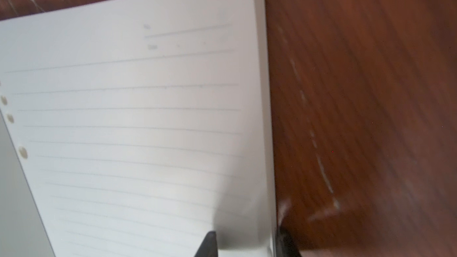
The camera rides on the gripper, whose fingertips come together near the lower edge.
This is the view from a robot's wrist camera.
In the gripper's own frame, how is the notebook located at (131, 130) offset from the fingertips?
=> 0.054 m left, 0.040 m up, 0.023 m forward
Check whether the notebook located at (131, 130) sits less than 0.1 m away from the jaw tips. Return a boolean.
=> True
